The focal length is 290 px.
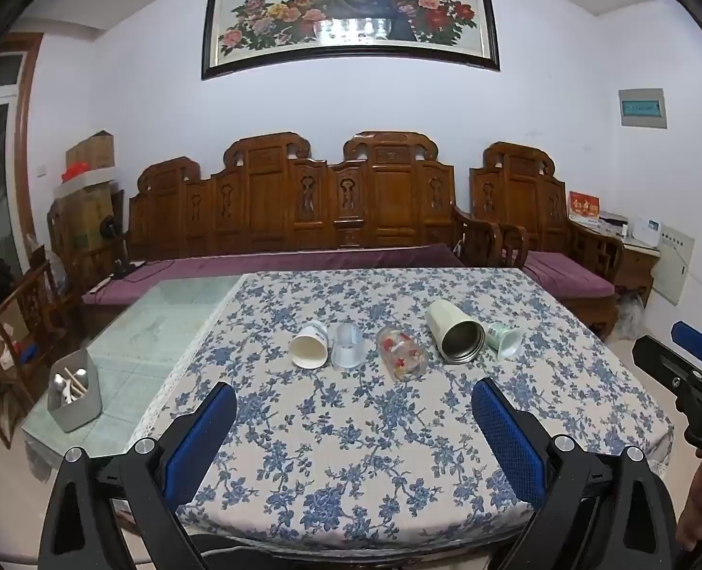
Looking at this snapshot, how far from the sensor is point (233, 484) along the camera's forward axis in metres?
0.293

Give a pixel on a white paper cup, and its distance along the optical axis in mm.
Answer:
(310, 344), 510 mm

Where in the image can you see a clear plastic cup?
(348, 346)

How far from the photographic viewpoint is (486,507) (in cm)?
24.8

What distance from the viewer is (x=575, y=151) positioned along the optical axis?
1384 millimetres

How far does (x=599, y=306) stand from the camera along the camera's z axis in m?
1.031

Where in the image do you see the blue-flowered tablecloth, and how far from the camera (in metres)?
(356, 453), 0.349 metres

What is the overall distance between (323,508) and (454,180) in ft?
5.490

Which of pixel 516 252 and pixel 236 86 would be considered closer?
pixel 516 252

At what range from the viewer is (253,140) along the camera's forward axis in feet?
4.879

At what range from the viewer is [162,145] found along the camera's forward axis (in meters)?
1.500

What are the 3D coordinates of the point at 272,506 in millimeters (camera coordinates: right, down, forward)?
(-96, 265, 269)

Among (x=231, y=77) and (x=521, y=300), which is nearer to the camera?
(x=521, y=300)

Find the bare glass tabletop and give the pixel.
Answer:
[164, 329]

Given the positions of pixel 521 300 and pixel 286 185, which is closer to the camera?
pixel 521 300

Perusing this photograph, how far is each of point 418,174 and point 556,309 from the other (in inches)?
43.15

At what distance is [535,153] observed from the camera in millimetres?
1424

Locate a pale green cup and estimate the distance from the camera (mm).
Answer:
(505, 340), 519 mm

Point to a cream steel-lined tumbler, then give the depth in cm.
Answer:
[453, 330], 52.9 cm

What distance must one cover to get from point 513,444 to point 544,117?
6.809 feet

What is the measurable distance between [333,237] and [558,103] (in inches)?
69.74

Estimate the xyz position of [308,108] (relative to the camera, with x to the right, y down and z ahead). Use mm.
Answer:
(-241, -1009, 1441)

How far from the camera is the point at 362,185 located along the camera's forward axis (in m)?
1.539
